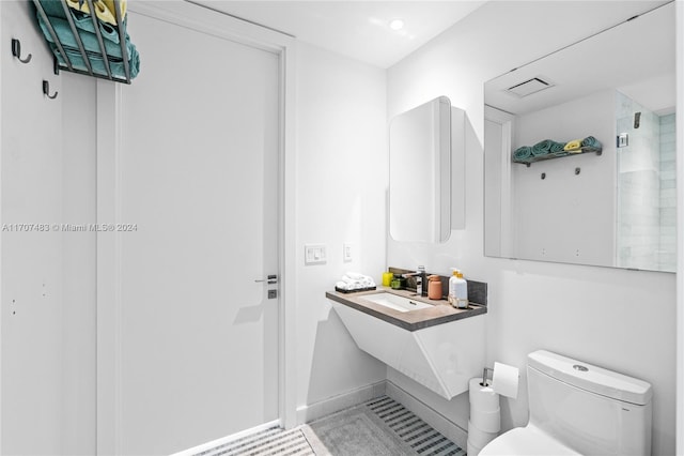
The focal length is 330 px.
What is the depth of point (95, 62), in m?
1.373
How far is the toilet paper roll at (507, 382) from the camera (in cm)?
152.6
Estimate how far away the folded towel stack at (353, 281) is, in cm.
216.6
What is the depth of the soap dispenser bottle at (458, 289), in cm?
173.1
